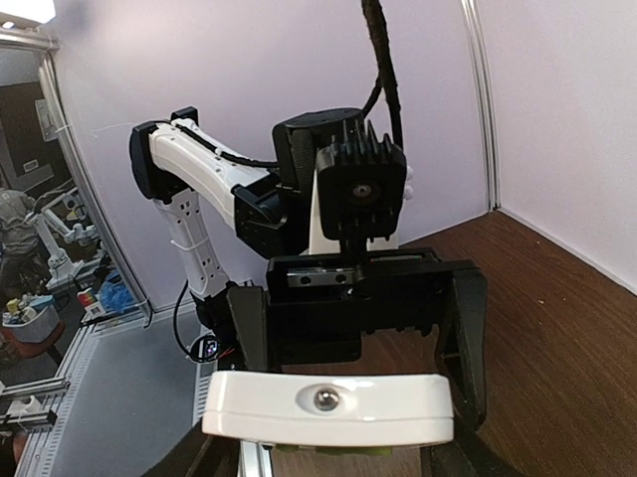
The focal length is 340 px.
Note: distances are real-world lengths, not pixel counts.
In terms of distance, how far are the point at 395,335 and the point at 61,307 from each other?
1.851 metres

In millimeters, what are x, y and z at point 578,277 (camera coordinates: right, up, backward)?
(517, -83, -545)

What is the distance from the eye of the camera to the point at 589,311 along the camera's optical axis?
1.522ft

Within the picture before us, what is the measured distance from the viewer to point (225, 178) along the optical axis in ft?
1.023

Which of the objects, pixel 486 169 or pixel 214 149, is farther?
pixel 486 169

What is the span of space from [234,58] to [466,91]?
1.927ft

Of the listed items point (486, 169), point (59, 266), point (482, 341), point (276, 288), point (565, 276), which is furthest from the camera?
point (59, 266)

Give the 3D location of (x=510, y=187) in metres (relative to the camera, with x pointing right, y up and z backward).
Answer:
(0.516, 0.136, -0.830)

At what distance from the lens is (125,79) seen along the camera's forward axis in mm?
595

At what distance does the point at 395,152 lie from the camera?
12.5 centimetres

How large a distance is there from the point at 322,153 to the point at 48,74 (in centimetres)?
80.5

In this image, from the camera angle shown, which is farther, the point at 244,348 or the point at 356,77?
the point at 356,77

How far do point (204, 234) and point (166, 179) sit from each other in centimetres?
12.5

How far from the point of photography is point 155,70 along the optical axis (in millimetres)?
605

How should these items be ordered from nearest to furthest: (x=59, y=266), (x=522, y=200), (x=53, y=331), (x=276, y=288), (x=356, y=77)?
1. (x=276, y=288)
2. (x=356, y=77)
3. (x=522, y=200)
4. (x=59, y=266)
5. (x=53, y=331)

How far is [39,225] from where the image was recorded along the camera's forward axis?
3.347ft

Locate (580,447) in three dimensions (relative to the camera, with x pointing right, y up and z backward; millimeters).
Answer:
(328, -269, -282)

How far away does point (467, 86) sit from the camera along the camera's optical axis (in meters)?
0.779

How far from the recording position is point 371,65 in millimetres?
704

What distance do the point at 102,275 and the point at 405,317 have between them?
1240mm

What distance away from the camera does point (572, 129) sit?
0.548 m

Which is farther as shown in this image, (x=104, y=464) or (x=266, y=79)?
(x=266, y=79)

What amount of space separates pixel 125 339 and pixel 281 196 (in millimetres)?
715
